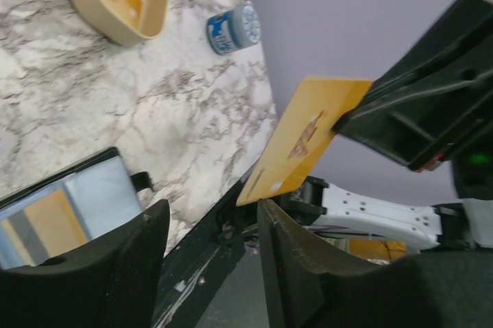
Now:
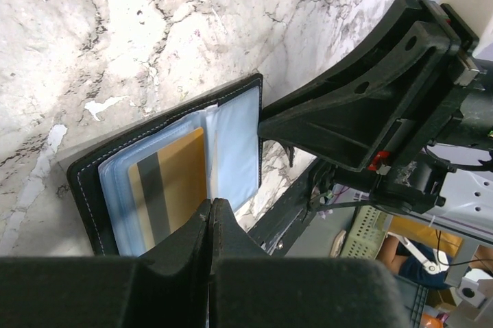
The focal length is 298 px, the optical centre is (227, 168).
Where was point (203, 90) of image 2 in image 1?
[62, 167]
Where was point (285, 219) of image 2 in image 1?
[201, 257]
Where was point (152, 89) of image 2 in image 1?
[16, 173]
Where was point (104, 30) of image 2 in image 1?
out of view
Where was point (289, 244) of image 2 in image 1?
[216, 280]
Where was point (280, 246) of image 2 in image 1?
[202, 281]
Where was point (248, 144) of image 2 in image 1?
[121, 196]
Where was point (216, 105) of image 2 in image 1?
[73, 174]
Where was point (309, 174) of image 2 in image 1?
[216, 215]
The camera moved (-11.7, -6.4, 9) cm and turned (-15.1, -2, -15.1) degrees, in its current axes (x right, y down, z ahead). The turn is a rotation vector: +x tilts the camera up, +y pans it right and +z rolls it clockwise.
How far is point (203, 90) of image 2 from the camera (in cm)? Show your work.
Same point in image 1: (62, 167)
Lens distortion: small
Without the rotation = (62, 167) rotated by (15.1, 2, 15.1) degrees = (83, 44)
Parallax in x = 83 − 203 = -120 px
Pixels from centre = 83 − 227 = -144 px
Depth = (focal length × move right − pixels from centre × move ahead) / parallax = (298 × (-11.7) − (-144) × 9) / (-120) = (-3486.6 − (-1296)) / (-120) = -2190.6 / (-120) = 18.3 cm
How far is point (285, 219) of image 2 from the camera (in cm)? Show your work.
Same point in image 1: (201, 257)
Lens distortion: small
Without the rotation = (201, 257) rotated by (15.1, 2, 15.1) degrees = (201, 169)
Parallax in x = 201 − 285 = -84 px
Pixels from centre = 201 − 227 = -26 px
Depth = (focal length × move right − pixels from centre × move ahead) / parallax = (298 × (-11.7) − (-26) × 9) / (-84) = (-3486.6 − (-234)) / (-84) = -3252.6 / (-84) = 38.7 cm
